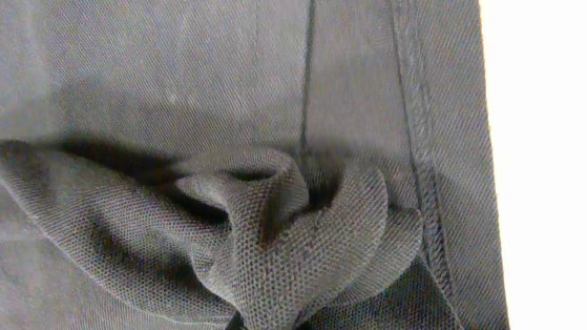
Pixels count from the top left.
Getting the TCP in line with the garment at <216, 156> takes 1.8 centimeters to the left and 3.6 centimeters up.
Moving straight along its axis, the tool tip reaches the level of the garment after 2.9 centimeters.
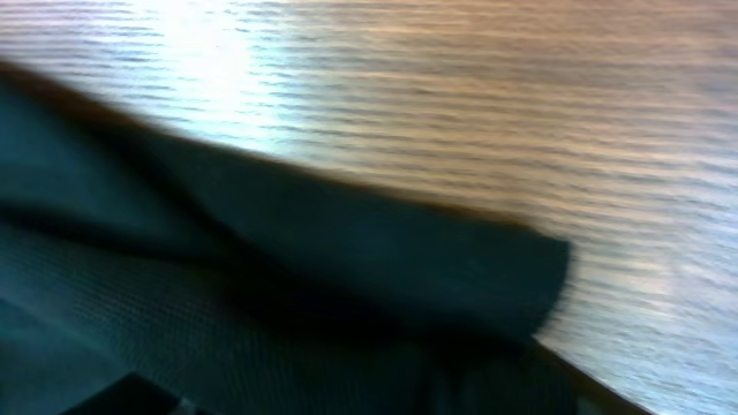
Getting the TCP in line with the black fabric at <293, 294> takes 2.0 centimeters to the left and 0.5 centimeters up.
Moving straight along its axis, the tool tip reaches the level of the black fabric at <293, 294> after 1.3 centimeters.
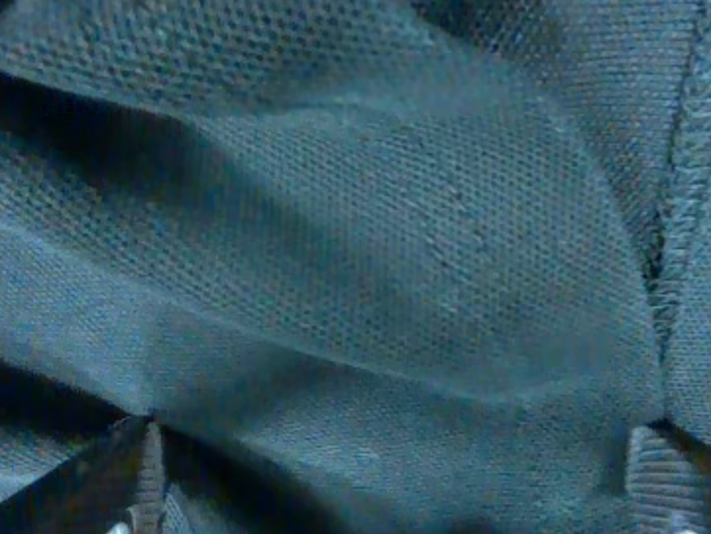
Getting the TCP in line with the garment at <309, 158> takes 1.2 centimeters to the left and 4.6 centimeters up.
